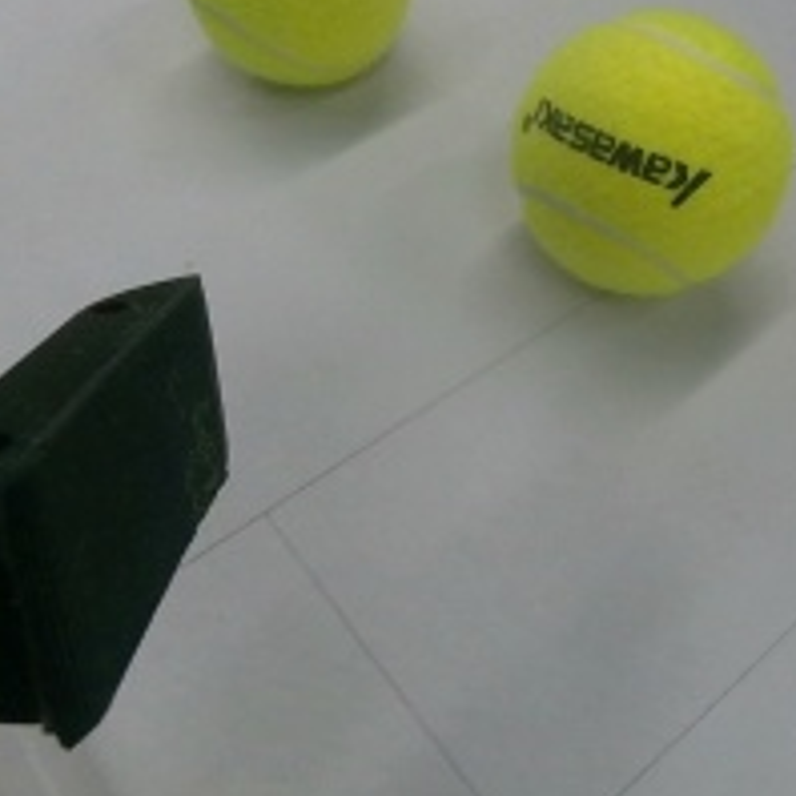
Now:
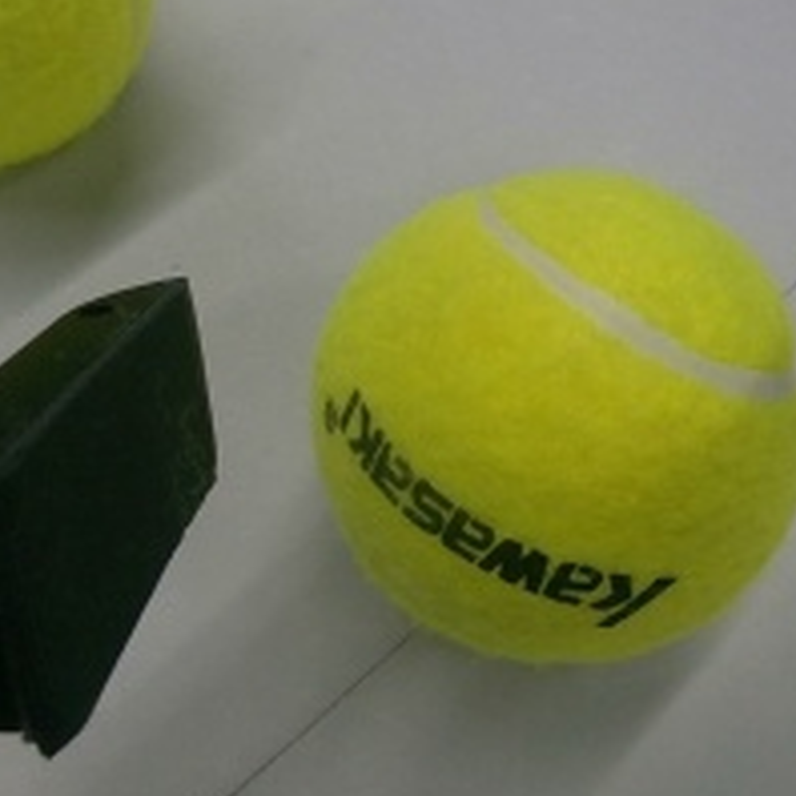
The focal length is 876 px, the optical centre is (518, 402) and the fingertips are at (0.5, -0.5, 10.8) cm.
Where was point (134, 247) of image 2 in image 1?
[384, 136]
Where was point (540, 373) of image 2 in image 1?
[638, 61]
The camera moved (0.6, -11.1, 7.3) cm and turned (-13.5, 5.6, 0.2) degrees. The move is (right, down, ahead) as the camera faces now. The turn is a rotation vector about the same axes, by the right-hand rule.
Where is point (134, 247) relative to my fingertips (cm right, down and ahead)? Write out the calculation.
In image 1: (384, 136)
Lens distortion: small
Without the rotation = (384, 136) rotated by (13.5, -5.6, -0.2) degrees = (273, -120)
Parallax in y = -120 - 247 = -367 px
Pixels from centre = -120 - 402 = -522 px
Depth = (focal length · move down - pixels from centre · move ahead) / parallax = (876 · (-11.1) - (-522) · 7.3) / (-367) = (-9723.6 - (-3810.6)) / (-367) = -5913 / (-367) = 16.1 cm
Right of the camera = (x - centre x) · depth / focal length = (134 - 518) · 16.1 / 876 = -7.1 cm
Down from the camera = (y - centre y) · depth / focal length = (247 - 402) · 16.1 / 876 = -2.8 cm
Offset = (right, down, depth) - fingertips = (-7.1, -2.8, 16.1) - (0.5, -0.5, 10.8) = (-7.6, -2.3, 5.3) cm
Would the fingertips close on that exact spot? no
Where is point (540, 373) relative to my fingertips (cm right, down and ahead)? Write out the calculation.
In image 1: (638, 61)
Lens distortion: small
Without the rotation = (638, 61) rotated by (13.5, -5.6, -0.2) degrees = (560, -202)
Parallax in y = -202 - 373 = -575 px
Pixels from centre = -202 - 402 = -604 px
Depth = (focal length · move down - pixels from centre · move ahead) / parallax = (876 · (-11.1) - (-604) · 7.3) / (-575) = (-9723.6 - (-4409.2)) / (-575) = -5314.4 / (-575) = 9.2 cm
Right of the camera = (x - centre x) · depth / focal length = (540 - 518) · 9.2 / 876 = 0.2 cm
Down from the camera = (y - centre y) · depth / focal length = (373 - 402) · 9.2 / 876 = -0.3 cm
Offset = (right, down, depth) - fingertips = (0.2, -0.3, 9.2) - (0.5, -0.5, 10.8) = (-0.3, 0.2, -1.6) cm
Would the fingertips close on that exact spot? yes
